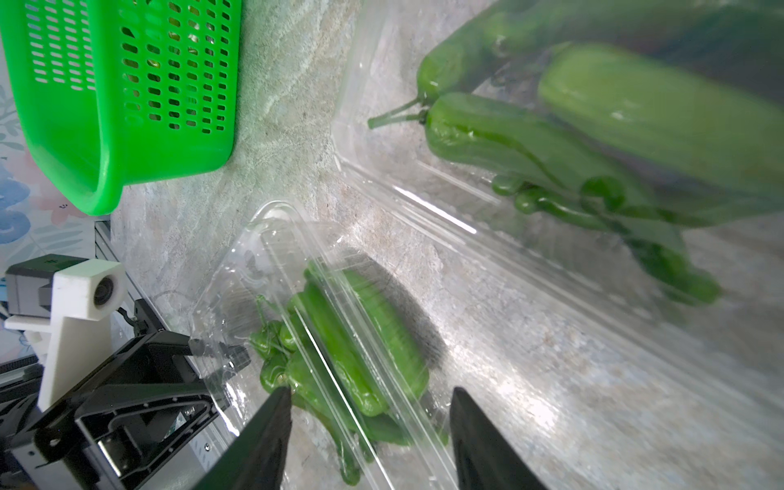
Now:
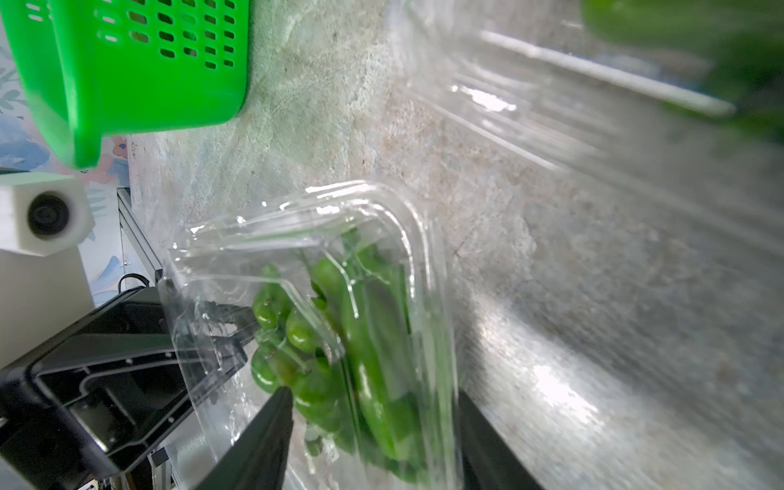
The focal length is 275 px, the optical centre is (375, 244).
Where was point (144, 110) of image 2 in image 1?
[153, 168]
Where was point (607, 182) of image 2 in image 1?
[477, 223]
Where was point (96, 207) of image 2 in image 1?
[72, 240]
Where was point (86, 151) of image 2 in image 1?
[108, 202]
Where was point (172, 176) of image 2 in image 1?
[158, 212]
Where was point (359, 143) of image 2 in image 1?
[324, 192]
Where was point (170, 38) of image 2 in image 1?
[177, 115]
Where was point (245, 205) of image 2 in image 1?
[230, 238]
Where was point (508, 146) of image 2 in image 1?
[422, 199]
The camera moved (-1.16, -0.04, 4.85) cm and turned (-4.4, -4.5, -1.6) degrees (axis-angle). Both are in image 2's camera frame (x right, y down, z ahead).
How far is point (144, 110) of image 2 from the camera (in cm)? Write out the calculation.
Match in image 1: (153, 168)
Lens distortion: small
Corrected for the turn = (153, 168) rotated by (4.4, 4.5, 1.6) degrees = (184, 144)
Shift in x = 184 - 144 = 40 px
Pixels from centre = 184 - 375 = -191 px
Depth = (focal length × move right - pixels from centre × move ahead) / shift = (275 × (-1.16) - (-191) × 4.85) / 40 = (-319 - (-926.35)) / 40 = 607.35 / 40 = 15.2 cm
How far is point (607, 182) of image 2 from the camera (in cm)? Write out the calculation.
Match in image 1: (477, 223)
Lens distortion: small
Corrected for the turn = (477, 223) rotated by (4.4, 4.5, 1.6) degrees = (504, 204)
Shift in x = 504 - 607 = -103 px
Pixels from centre = 504 - 375 = 129 px
Depth = (focal length × move right - pixels from centre × move ahead) / shift = (275 × (-1.16) - 129 × 4.85) / (-103) = (-319 - 625.65) / (-103) = -944.65 / (-103) = 9.2 cm
